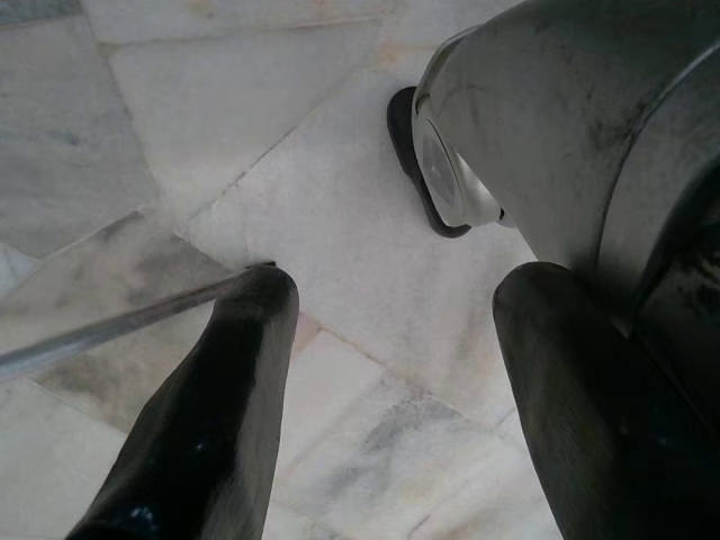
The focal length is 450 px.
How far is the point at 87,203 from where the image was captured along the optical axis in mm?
559

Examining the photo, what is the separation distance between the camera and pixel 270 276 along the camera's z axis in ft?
0.324

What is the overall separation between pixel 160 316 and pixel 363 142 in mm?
304

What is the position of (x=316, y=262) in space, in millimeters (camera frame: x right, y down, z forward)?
(-66, -14, 588)

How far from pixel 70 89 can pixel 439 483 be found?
711 millimetres

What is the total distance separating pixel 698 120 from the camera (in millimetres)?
66

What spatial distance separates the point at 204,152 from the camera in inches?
21.64

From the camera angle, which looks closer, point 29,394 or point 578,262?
point 578,262

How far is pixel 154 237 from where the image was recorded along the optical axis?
57.3 centimetres

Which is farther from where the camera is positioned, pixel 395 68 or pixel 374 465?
pixel 374 465

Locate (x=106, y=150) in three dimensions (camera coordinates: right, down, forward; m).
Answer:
(-0.317, -0.150, 0.545)

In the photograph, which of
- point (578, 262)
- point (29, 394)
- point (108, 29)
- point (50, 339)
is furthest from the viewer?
point (29, 394)

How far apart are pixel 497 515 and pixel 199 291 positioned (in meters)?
0.552

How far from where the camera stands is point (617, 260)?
3.06 inches

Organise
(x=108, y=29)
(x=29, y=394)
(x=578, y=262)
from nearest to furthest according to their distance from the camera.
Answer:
1. (x=578, y=262)
2. (x=108, y=29)
3. (x=29, y=394)

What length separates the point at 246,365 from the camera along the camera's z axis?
67 millimetres

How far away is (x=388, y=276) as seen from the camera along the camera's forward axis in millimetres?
593

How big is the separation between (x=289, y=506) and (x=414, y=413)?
240 mm

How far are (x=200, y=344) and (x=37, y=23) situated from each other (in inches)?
24.94

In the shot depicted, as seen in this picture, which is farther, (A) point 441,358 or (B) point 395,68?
(A) point 441,358

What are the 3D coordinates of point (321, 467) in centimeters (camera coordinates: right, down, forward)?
(-6.8, 28.1, 66.2)

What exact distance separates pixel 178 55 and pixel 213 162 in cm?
12.5

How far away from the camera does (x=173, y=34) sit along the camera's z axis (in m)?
0.515
